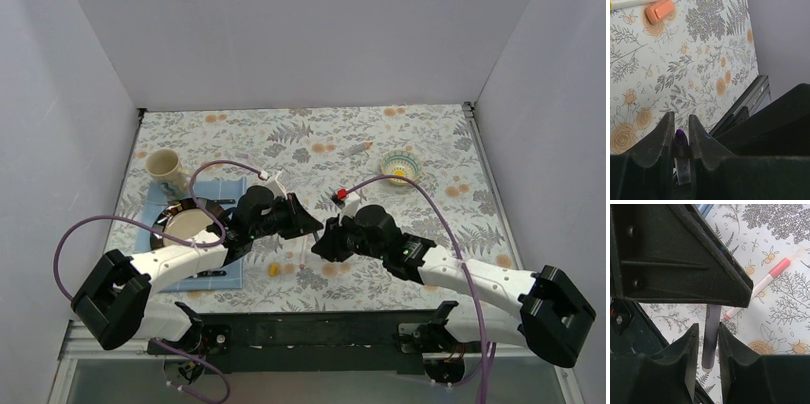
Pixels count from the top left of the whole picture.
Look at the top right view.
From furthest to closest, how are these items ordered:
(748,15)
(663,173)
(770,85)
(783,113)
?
(770,85), (748,15), (783,113), (663,173)

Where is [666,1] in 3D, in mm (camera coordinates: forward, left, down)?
(296, 62, -141)

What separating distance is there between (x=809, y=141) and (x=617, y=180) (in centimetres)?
14.4

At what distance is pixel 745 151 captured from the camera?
0.549 ft

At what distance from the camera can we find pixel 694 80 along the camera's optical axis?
15.34 inches

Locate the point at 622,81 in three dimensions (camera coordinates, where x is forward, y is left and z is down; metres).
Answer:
(0.257, 0.110, -0.022)

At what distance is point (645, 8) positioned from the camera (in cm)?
28.4

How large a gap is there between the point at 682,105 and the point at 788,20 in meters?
0.420

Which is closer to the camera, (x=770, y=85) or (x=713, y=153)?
(x=713, y=153)

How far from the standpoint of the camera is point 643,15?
11.07 inches

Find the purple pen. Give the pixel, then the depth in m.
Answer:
(680,138), 0.125 m

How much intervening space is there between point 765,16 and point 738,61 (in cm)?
18.4

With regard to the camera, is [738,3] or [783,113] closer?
[783,113]

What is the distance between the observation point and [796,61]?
2.127ft

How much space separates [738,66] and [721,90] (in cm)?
10.4

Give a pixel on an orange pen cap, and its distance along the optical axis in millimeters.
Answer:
(659,11), 285 millimeters

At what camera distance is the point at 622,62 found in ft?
0.840

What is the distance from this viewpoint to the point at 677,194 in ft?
0.516

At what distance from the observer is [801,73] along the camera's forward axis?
2.161ft
